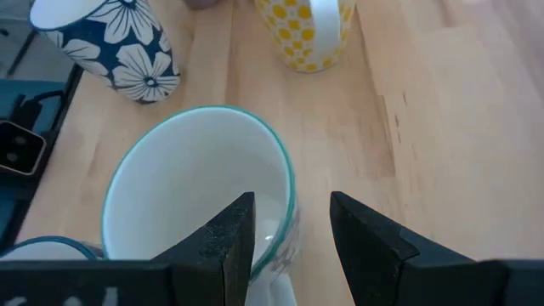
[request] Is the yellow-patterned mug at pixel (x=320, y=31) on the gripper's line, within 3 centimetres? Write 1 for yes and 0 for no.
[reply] 0
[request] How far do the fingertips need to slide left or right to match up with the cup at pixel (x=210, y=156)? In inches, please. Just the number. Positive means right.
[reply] -1.6
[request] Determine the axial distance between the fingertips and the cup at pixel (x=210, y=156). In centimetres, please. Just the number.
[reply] 4.0
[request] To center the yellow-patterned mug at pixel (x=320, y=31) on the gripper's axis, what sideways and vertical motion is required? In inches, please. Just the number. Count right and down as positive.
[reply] (0.9, -2.7)
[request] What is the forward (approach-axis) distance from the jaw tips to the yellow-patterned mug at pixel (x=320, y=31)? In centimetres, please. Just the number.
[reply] 10.4
